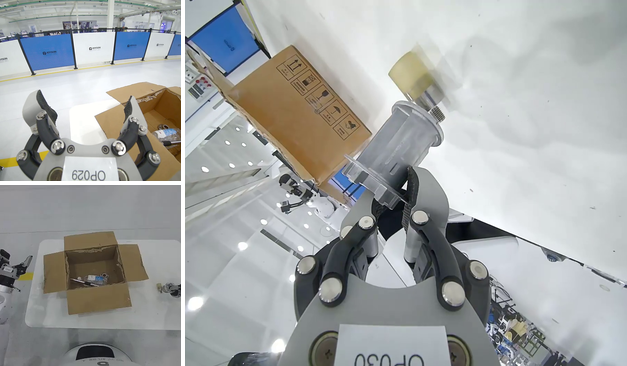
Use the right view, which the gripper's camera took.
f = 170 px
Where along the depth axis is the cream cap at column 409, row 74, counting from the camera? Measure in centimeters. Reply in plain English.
In this image, the depth of the cream cap at column 409, row 74 is roughly 13.5 cm.
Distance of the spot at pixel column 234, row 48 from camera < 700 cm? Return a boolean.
true
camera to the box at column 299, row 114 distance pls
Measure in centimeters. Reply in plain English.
The box at column 299, row 114 sits 32.5 cm from the camera.
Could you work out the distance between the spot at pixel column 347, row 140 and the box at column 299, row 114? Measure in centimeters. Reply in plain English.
The spot at pixel column 347, row 140 and the box at column 299, row 114 are 10.2 cm apart.
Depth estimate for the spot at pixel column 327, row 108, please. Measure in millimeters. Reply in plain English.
The depth of the spot at pixel column 327, row 108 is 340 mm.
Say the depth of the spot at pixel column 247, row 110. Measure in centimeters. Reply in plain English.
The spot at pixel column 247, row 110 sits 29.9 cm from the camera.
